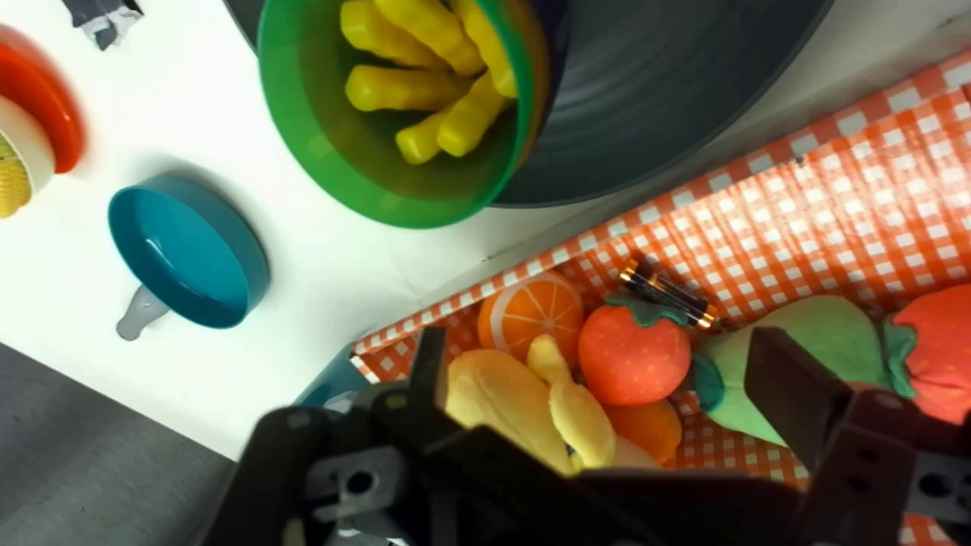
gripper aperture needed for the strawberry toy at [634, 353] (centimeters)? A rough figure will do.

Approximately 5 centimeters

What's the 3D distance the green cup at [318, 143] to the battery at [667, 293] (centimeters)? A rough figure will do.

Approximately 17 centimeters

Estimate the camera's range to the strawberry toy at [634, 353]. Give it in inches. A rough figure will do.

Approximately 10 inches

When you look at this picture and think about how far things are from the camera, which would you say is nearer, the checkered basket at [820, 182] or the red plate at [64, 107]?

The checkered basket

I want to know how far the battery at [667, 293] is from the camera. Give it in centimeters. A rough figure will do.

Approximately 27 centimeters

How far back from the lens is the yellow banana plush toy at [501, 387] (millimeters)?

Approximately 240 millimeters

